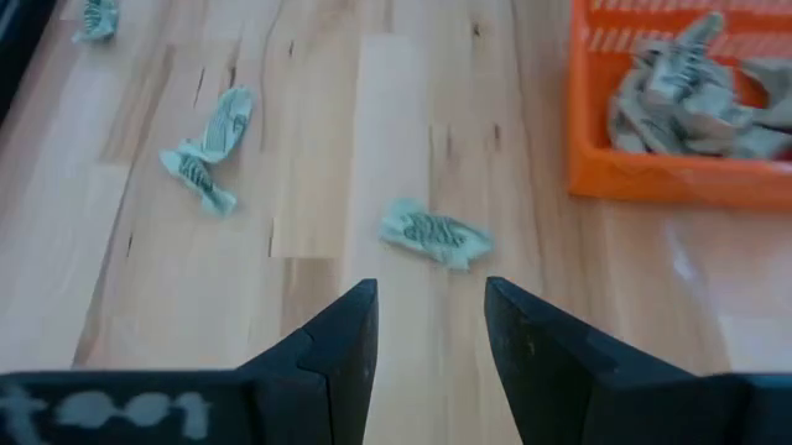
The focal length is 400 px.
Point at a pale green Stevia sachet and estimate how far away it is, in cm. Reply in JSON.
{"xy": [430, 234], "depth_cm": 19.6}
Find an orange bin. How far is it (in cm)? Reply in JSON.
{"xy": [616, 174], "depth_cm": 16.7}
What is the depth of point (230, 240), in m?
0.212
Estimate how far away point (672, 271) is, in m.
0.189
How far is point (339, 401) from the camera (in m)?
0.062
